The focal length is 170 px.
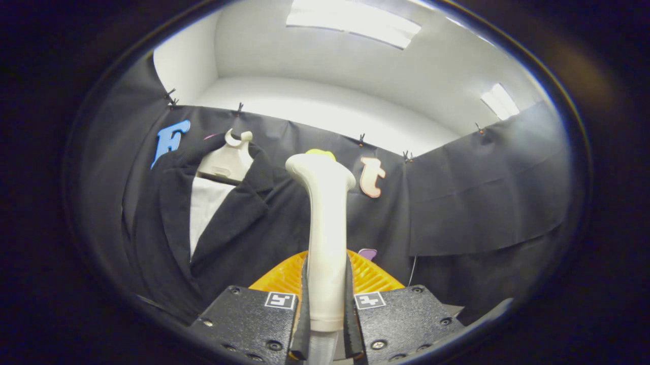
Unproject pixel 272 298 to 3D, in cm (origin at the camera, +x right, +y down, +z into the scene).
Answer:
(-2.8, 6.2, 6.1)

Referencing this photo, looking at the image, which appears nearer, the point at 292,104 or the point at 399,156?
the point at 399,156

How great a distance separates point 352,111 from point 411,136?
2.086 ft

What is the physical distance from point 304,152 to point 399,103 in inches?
64.27

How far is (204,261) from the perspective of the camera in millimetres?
185

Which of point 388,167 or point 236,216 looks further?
point 388,167

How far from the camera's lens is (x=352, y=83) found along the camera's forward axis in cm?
153.7

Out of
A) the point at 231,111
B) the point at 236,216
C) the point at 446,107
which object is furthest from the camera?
the point at 446,107

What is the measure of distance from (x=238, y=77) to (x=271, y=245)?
231.6cm

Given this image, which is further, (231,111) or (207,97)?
(207,97)

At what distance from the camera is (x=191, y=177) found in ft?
0.767

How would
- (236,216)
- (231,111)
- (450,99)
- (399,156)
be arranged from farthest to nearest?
1. (450,99)
2. (399,156)
3. (231,111)
4. (236,216)

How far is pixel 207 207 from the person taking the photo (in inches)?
9.27

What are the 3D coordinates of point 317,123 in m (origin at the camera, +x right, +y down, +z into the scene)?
(-0.077, -0.474, 0.976)

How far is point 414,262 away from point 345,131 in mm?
1082

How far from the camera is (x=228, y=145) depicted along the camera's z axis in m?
0.311

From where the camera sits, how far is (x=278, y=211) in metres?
0.285

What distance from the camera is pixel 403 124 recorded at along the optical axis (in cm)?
151.4

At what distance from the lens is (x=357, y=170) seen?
91.0cm

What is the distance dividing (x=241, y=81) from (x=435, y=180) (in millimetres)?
2258

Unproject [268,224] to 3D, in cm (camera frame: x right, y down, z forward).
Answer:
(-10.4, 7.0, 26.5)

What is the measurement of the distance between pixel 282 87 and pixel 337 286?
198.3 centimetres

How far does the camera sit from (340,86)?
161.0 cm
